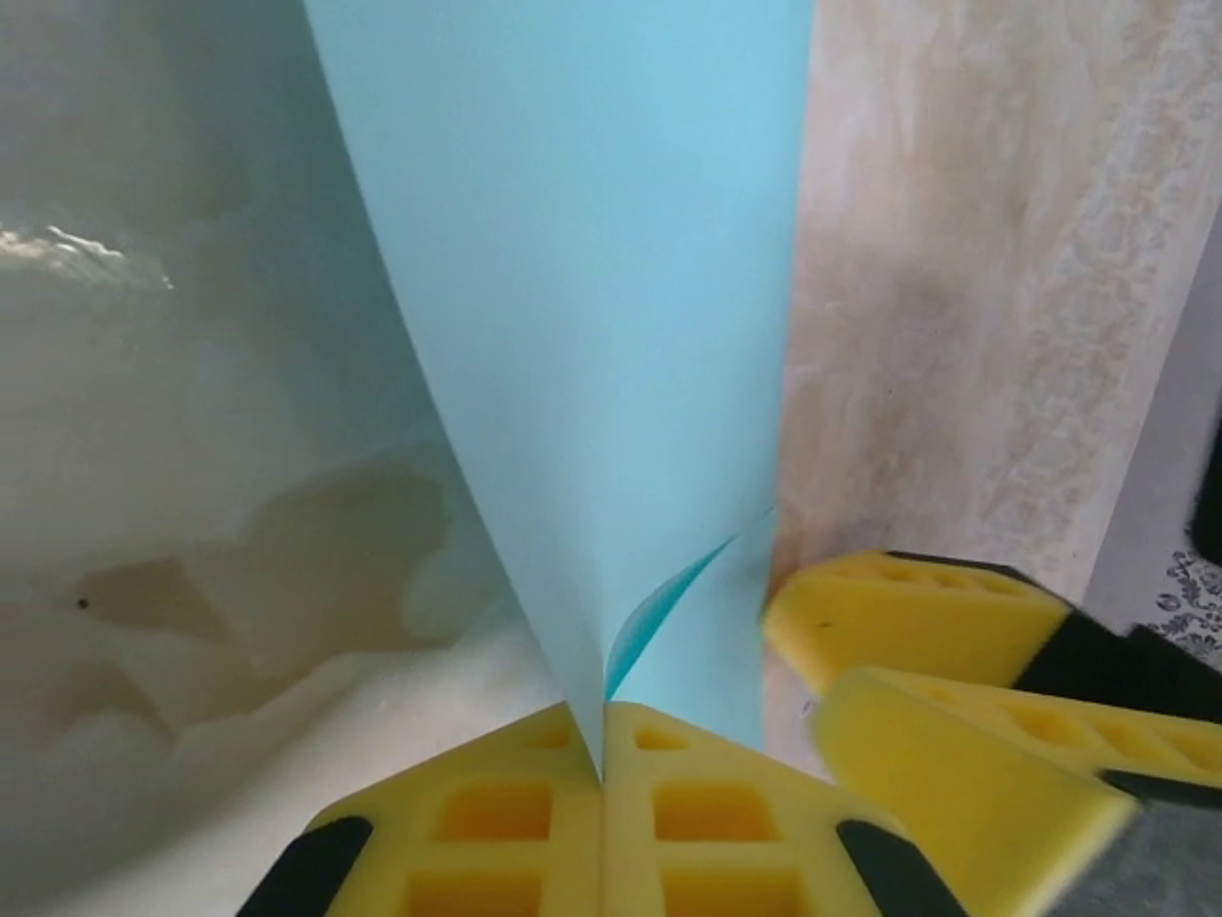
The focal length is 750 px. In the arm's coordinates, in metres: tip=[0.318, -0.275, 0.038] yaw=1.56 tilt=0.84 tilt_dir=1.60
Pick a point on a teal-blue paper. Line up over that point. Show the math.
Teal-blue paper: pixel (575, 167)
Where the gripper would land: (484, 658)
Error right in the image ~ 0.019 m
Error up in the image ~ 0.065 m
Image right, in the arm's axes = (cos(yaw), sin(yaw)) = (cos(1.56), sin(1.56)) = (0.011, 1.000)
Image up, in the arm's axes = (-sin(yaw), cos(yaw)) = (-1.000, 0.011)
Move = error right * image right + error up * image up = 0.019 * (0.011, 1.000) + 0.065 * (-1.000, 0.011) = (-0.065, 0.020) m
New position = tip + move = (0.318, -0.275) + (-0.065, 0.020) = (0.253, -0.255) m
Distance to move = sqrt((-0.065)**2 + 0.020**2) = 0.068 m
Lined up before moving (within 0.02 m)? 0.068 >= 0.02, so no
